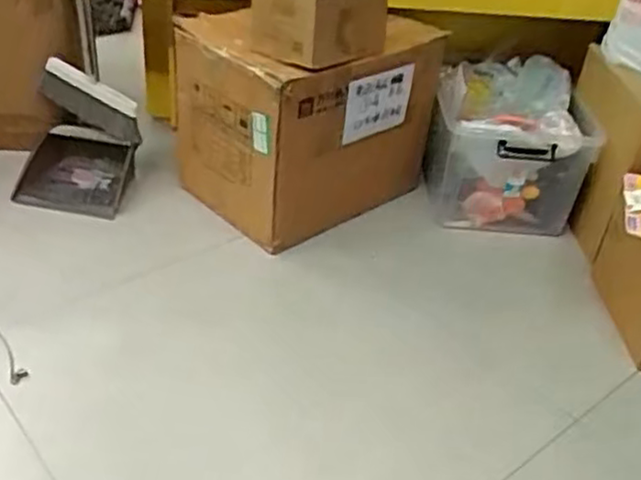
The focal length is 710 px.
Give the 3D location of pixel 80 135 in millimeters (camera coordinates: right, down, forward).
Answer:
(-581, -254, 1708)

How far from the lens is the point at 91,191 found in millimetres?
1616

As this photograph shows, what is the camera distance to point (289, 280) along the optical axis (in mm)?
1474

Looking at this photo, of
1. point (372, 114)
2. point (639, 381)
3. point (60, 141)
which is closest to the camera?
point (639, 381)

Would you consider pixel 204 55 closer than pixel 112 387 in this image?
No

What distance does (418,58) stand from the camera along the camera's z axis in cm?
154.4

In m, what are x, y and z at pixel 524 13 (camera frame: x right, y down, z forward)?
(0.539, -0.602, 1.913)

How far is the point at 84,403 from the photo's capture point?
121.3 centimetres

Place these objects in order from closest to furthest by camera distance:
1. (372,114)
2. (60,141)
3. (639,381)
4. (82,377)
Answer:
(82,377)
(639,381)
(372,114)
(60,141)

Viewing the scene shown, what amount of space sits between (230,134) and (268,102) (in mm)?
143

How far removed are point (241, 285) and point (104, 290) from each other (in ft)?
0.89

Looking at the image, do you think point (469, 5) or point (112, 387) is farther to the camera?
point (469, 5)

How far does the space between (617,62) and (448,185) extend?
47.1 centimetres

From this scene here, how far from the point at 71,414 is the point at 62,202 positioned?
60.6 cm

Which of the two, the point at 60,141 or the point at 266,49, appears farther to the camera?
the point at 60,141

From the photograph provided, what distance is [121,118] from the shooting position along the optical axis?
1648 millimetres

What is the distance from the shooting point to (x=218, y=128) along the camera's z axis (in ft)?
5.03

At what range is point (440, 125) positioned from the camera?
1.62 metres

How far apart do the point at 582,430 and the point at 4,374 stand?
1.00 m

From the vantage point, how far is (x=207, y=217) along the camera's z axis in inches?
63.76

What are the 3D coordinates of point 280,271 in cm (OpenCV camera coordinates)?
(-8.4, 6.6, 148.7)

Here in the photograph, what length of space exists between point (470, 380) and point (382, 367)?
16.1 cm

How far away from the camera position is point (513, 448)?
1182 millimetres
